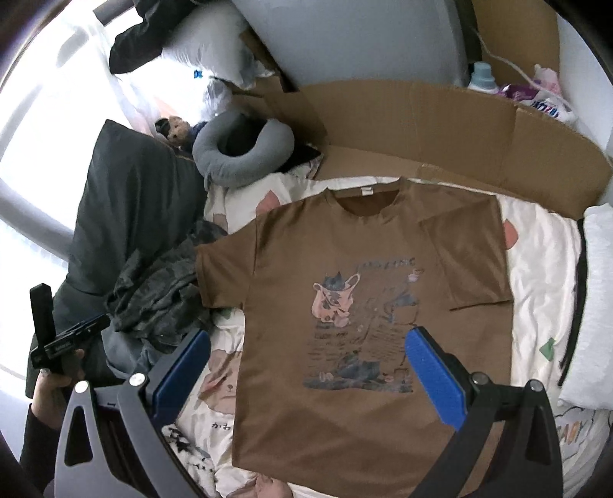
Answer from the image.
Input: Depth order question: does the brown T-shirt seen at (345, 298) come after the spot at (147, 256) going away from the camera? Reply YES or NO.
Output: NO
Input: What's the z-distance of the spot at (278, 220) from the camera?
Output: ~56.5 centimetres
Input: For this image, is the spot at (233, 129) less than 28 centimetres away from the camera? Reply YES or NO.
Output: NO
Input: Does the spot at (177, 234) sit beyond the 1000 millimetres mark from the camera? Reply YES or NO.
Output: NO
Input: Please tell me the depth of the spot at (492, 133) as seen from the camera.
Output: ~30.1 centimetres
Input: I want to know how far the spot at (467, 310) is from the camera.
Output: ~32.8 centimetres
